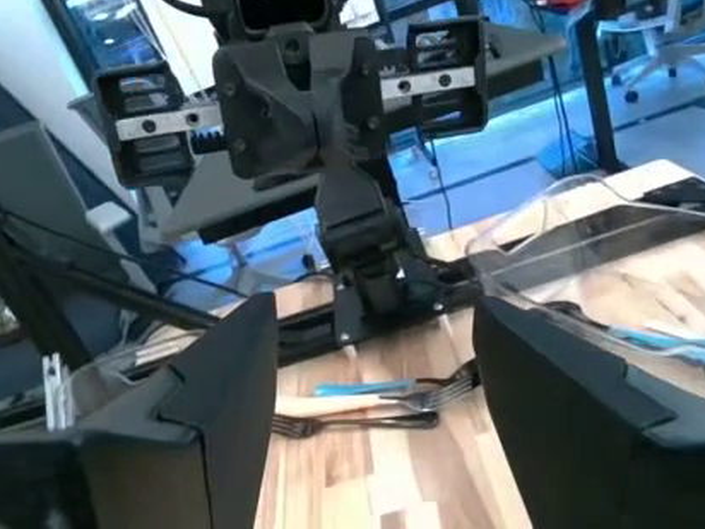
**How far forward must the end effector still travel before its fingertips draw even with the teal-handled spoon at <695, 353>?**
26.9 cm

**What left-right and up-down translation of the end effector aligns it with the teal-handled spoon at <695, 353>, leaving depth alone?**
26.7 cm to the right, then 19.1 cm down

